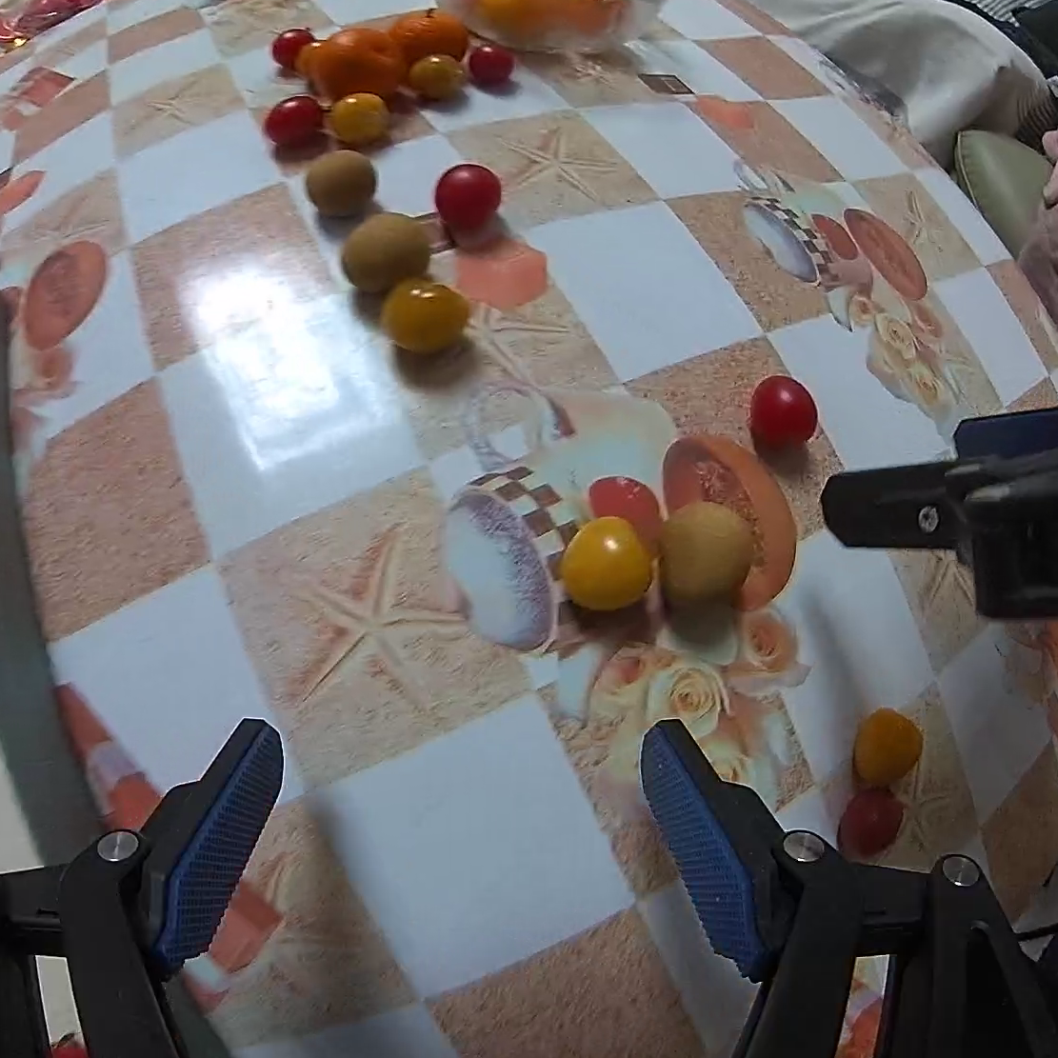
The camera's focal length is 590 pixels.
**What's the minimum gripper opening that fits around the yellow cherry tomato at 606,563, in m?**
0.022 m.

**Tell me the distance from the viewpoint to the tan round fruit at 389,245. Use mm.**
149 mm.

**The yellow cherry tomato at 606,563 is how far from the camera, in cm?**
13.6 cm.

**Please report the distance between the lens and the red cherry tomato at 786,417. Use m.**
0.149 m.

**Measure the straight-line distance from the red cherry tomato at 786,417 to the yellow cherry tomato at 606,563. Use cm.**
7.6 cm.

